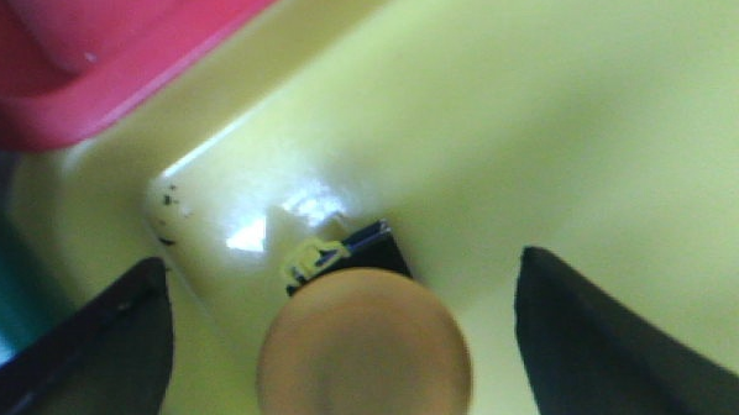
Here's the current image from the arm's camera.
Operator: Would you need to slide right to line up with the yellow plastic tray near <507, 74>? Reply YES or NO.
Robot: YES
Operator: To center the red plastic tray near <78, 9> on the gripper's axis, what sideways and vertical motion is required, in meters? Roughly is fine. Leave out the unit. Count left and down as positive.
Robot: (+0.08, -0.04)
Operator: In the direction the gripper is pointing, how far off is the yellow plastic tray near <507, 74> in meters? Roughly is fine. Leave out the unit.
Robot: 0.08
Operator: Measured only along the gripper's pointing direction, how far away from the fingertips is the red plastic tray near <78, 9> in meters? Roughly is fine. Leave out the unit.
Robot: 0.09
